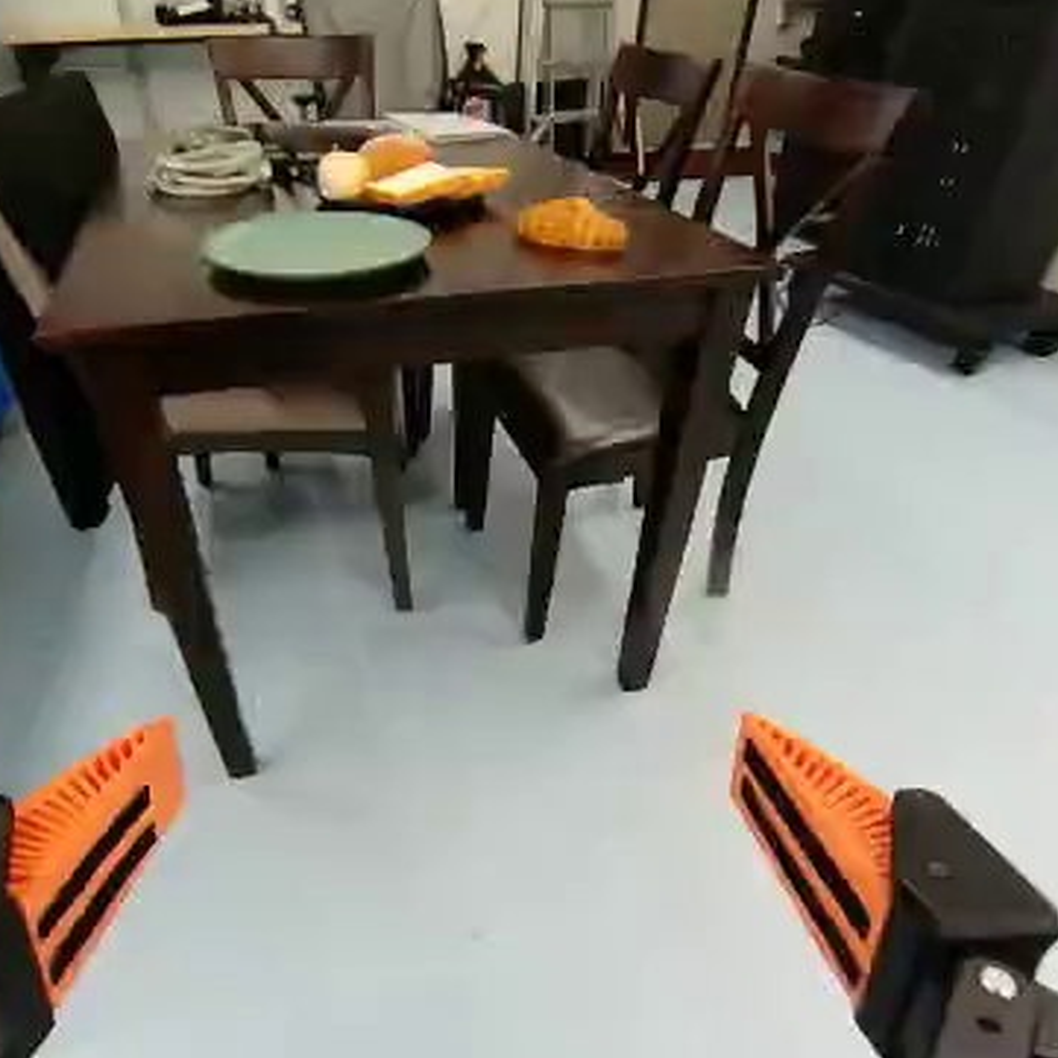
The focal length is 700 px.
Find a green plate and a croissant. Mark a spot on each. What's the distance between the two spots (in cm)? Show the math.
Green plate: at (303, 244), depth ≈ 77.2 cm
Croissant: at (578, 227), depth ≈ 80.1 cm
Offset across the image ≈ 31.2 cm
Depth offset = 80.1 − 77.2 = 2.9 cm
Total distance = √(offset across the image² + depth offset²) = √(31.2² + 2.9²) = 31.3 cm
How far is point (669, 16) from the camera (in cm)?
447.9
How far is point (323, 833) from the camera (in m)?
0.989
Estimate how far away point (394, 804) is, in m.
1.029
